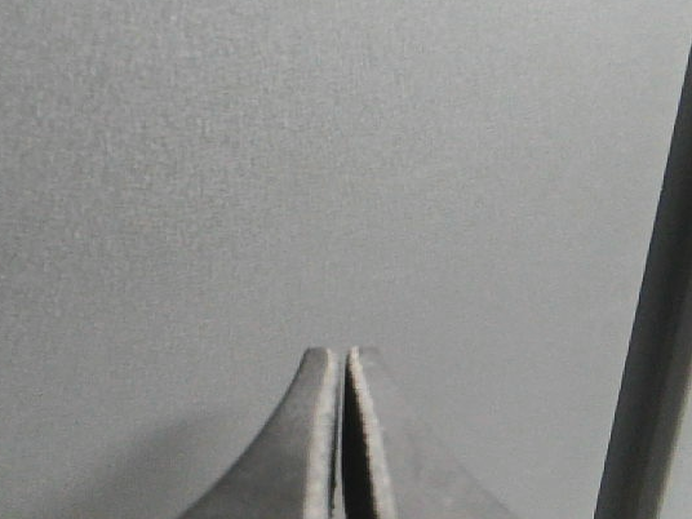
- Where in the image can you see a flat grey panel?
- (253,150)
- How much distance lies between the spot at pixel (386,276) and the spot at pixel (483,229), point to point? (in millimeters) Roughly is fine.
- About 39mm, straight-line.
